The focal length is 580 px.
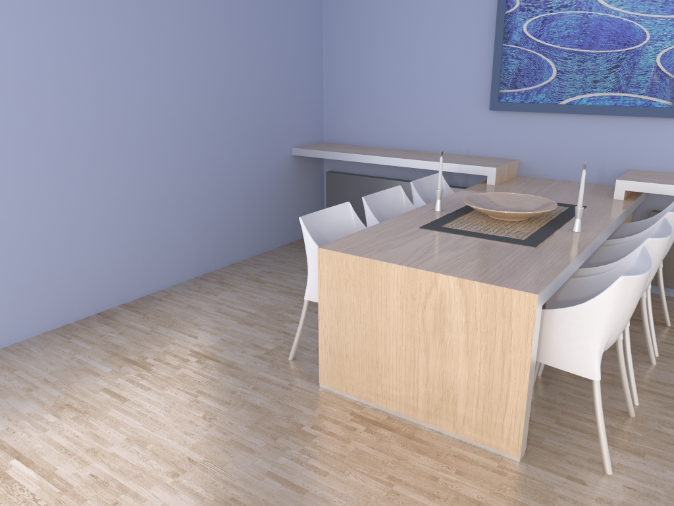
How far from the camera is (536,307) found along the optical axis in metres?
2.13

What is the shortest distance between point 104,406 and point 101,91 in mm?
1879

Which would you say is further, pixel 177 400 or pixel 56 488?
pixel 177 400

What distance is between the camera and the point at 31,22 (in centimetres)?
311

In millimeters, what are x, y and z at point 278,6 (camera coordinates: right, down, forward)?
(-463, -1938, 4590)

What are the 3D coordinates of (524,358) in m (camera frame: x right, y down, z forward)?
(0.71, 0.40, 2.21)

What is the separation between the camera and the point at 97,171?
3.57 m

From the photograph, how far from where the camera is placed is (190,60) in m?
3.99

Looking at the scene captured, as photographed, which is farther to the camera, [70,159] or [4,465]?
[70,159]

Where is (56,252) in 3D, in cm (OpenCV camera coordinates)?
(-166, 0, 344)

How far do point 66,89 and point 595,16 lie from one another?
3308 millimetres

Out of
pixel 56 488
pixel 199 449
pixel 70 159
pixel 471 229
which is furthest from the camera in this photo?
pixel 70 159

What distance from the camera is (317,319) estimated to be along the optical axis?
3.64m

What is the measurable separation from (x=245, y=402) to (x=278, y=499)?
0.68 meters

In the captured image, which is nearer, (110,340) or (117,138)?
(110,340)

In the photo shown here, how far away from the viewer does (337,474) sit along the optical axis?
226cm

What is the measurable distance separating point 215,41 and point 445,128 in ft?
6.14

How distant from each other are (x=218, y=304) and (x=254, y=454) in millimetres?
1637

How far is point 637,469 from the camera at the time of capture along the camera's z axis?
229cm

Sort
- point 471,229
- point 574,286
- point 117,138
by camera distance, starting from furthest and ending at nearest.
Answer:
point 117,138 → point 471,229 → point 574,286

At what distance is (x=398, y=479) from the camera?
7.32 ft

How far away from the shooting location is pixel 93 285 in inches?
145

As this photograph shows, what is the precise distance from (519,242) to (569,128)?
1795 mm
